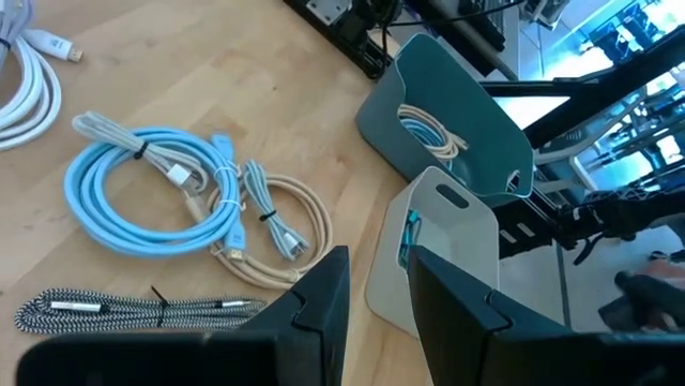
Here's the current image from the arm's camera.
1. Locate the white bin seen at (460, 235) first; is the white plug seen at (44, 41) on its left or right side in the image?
left
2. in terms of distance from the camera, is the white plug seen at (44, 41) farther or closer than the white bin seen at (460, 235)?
closer
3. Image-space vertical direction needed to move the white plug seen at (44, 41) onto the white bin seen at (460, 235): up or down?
down
